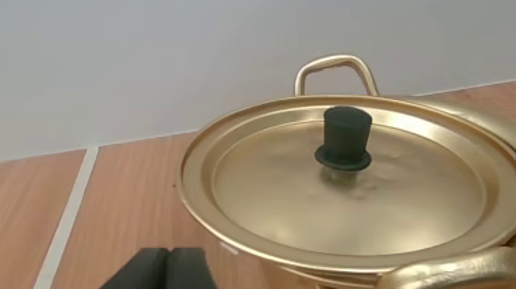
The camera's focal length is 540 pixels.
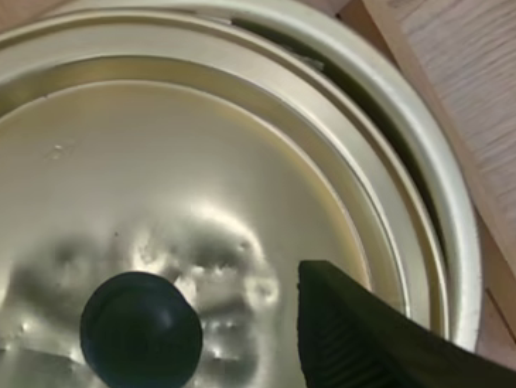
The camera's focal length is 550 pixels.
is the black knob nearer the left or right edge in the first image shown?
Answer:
right
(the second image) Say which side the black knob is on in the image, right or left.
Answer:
left
